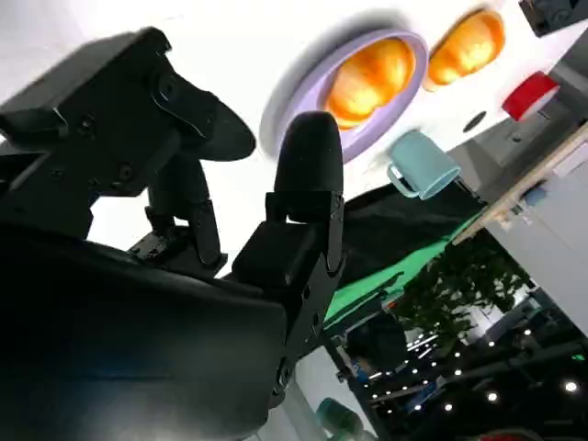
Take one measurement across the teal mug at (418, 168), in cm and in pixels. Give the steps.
Real span ≈ 11.1 cm
Opposite edges: (394, 143), (440, 190)
Span in pixels = √((440 - 394)² + (190 - 143)²) = 66 px
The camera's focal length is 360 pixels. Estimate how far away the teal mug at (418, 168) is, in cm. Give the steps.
Depth = focal length × real span / span in pixels = 360 × 11.1 / 66 = 60.5 cm
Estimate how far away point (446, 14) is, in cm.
37.9
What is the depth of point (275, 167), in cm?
42.7
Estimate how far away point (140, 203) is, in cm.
33.8
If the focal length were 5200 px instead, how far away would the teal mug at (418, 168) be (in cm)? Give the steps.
Depth = focal length × real span / span in pixels = 5200 × 11.1 / 66 = 874.5 cm
